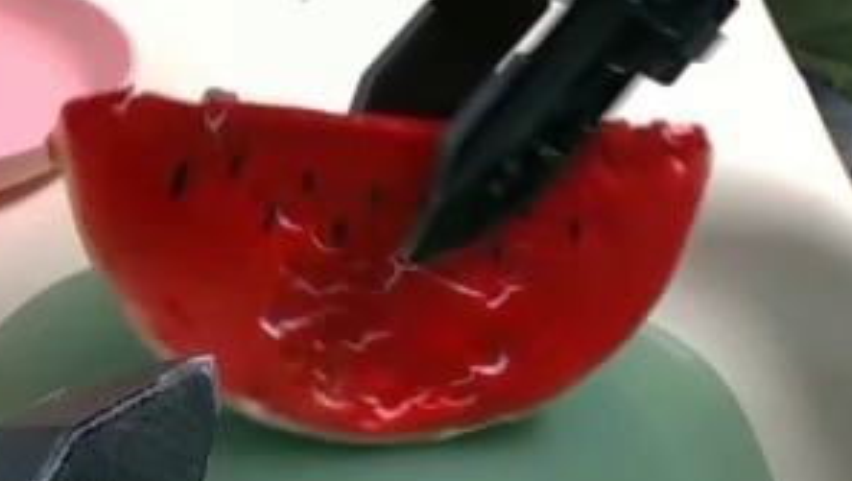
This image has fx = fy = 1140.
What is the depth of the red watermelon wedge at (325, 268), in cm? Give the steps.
Physical size ≈ 13.5 cm
Endpoints: (91, 252), (659, 292)
Size in the image = sqrt((659 - 91)^2 + (292 - 252)^2) = 569 px
Depth = focal length * physical size / size in the image = 1140 * 13.5 / 569 = 27.0 cm
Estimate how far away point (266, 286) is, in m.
0.27
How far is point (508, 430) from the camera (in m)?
0.30
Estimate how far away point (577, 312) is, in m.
0.27
